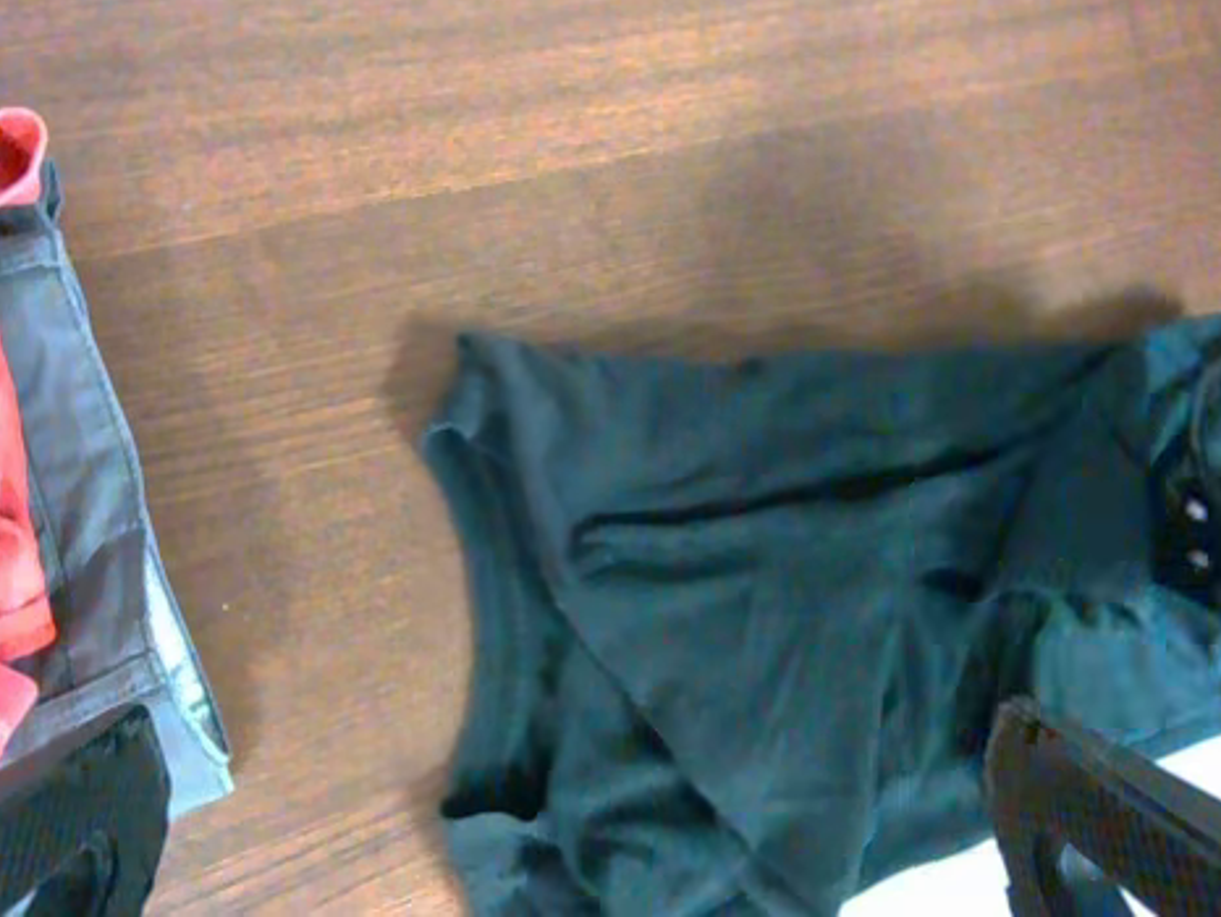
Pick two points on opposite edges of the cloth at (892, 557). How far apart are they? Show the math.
Physical size ≈ 24.2 cm
Endpoints: (887, 356), (901, 869)
Size in pixels = √((901 − 887)² + (869 − 356)²) = 513 px
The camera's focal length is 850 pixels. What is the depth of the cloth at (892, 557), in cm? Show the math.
Depth = focal length × physical size ÷ size in pixels = 850 × 24.2 ÷ 513 = 40.1 cm
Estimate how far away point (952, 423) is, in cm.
42.2
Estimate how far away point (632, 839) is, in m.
0.349
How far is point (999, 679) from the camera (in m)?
0.409
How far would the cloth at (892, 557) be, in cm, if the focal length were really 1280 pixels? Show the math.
Depth = focal length × physical size ÷ size in pixels = 1280 × 24.2 ÷ 513 = 60.4 cm
